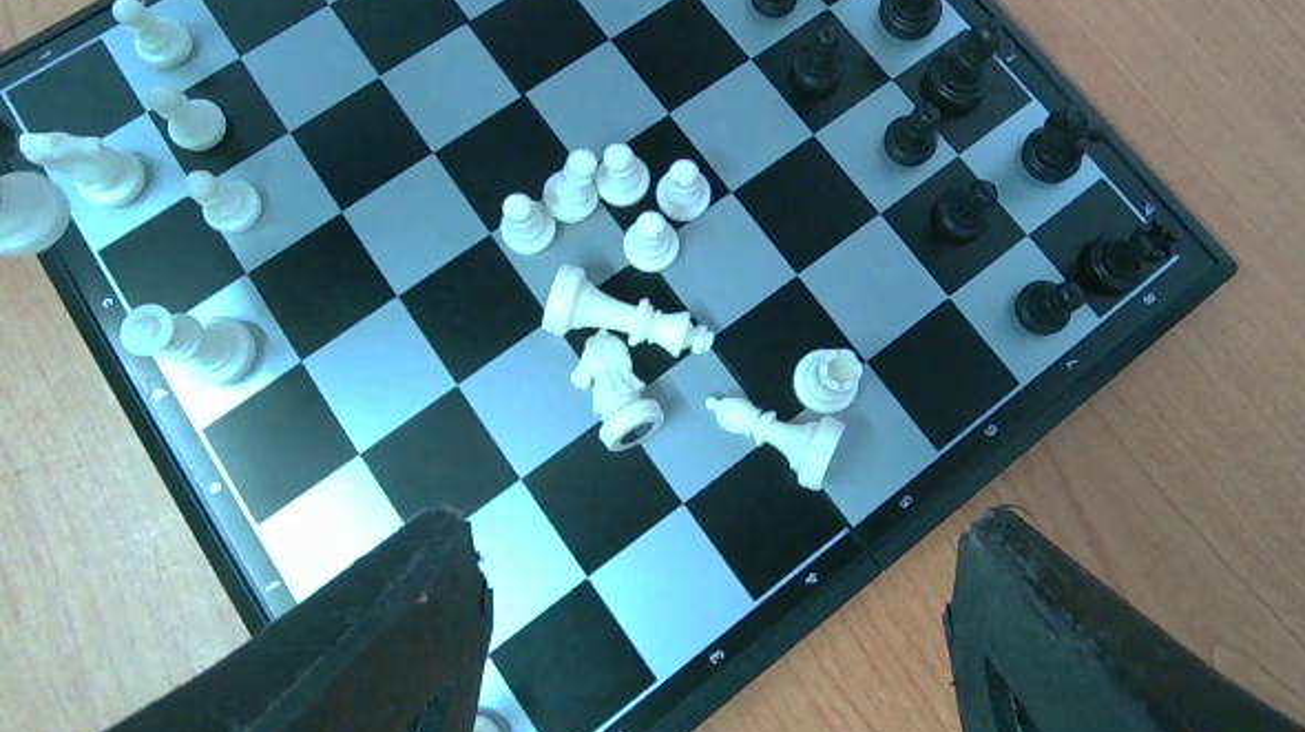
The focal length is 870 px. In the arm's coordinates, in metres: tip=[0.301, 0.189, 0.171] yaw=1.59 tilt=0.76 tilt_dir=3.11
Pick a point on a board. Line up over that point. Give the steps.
Board: at (483, 1)
Going straight down, the gripper lands at: (693, 536)
Offset right in the image ≈ -0.070 m
Offset up in the image ≈ 0.160 m
Image right, in the arm's axes = (cos(yaw), sin(yaw)) = (cos(1.59), sin(1.59)) = (-0.019, 1.000)
Image up, in the arm's axes = (-sin(yaw), cos(yaw)) = (-1.000, -0.019)
Move = offset right · image right + offset up · image up = -0.070 · (-0.019, 1.000) + 0.160 · (-1.000, -0.019) = (-0.159, -0.073) m
New position = tip + move = (0.301, 0.189) + (-0.159, -0.073) = (0.142, 0.116) m
Distance to move = √((-0.159)² + (-0.073)²) = 0.175 m
Lined up before moving (within 0.02 m)? 0.175 ≥ 0.02, so no
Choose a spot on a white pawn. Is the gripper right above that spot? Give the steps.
White pawn: at (164, 40)
Going straight down, the gripper lands at: (693, 536)
Offset right in the image ≈ -0.163 m
Offset up in the image ≈ 0.139 m
Image right, in the arm's axes = (cos(yaw), sin(yaw)) = (cos(1.59), sin(1.59)) = (-0.019, 1.000)
Image up, in the arm's axes = (-sin(yaw), cos(yaw)) = (-1.000, -0.019)
Move = offset right · image right + offset up · image up = -0.163 · (-0.019, 1.000) + 0.139 · (-1.000, -0.019) = (-0.136, -0.166) m
New position = tip + move = (0.301, 0.189) + (-0.136, -0.166) = (0.165, 0.023) m
Distance to move = √((-0.136)² + (-0.166)²) = 0.215 m
Lined up (within 0.02 m)? 0.215 ≥ 0.02, so no
